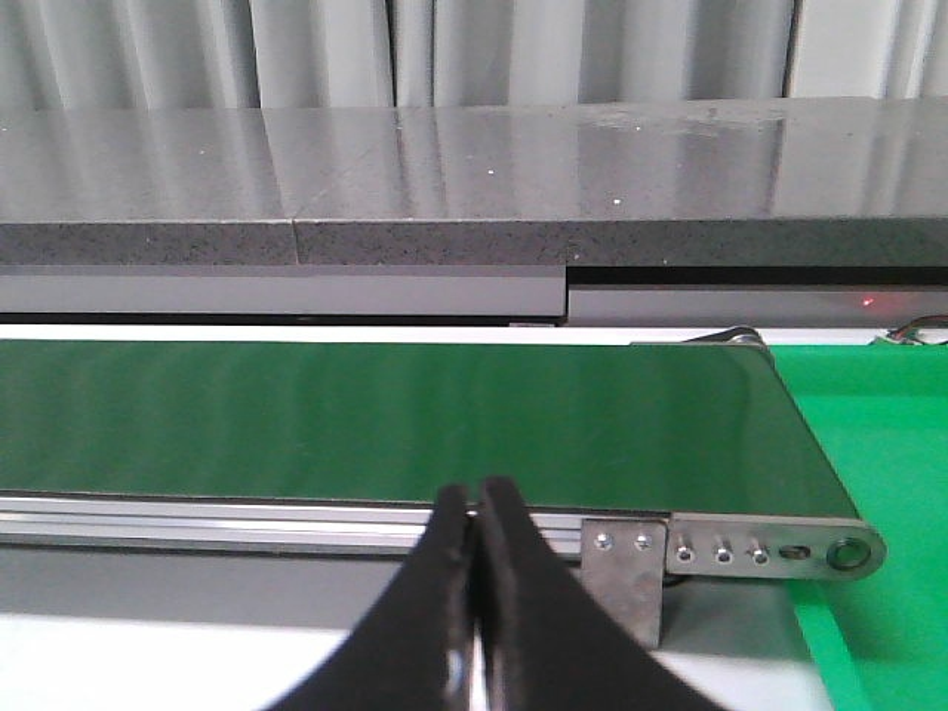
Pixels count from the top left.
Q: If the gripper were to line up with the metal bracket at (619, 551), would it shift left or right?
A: right
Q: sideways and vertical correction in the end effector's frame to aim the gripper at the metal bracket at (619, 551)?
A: 5.7 cm to the right and 11.3 cm down
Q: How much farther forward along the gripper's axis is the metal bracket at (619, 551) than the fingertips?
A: 14.9 cm
